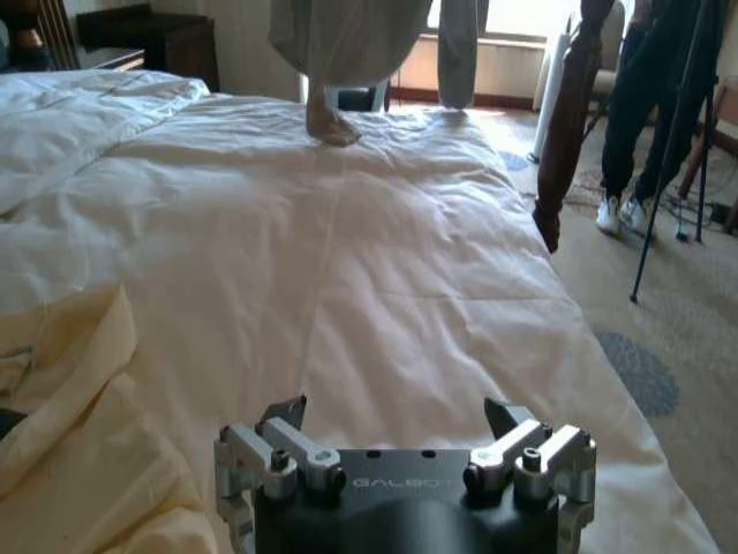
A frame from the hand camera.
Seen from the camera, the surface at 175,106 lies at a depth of 119.7 cm.
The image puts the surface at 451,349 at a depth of 50.8 cm.
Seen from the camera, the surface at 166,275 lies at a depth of 59.6 cm.
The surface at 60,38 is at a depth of 201.8 cm.
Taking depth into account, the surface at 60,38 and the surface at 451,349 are 259.1 cm apart.
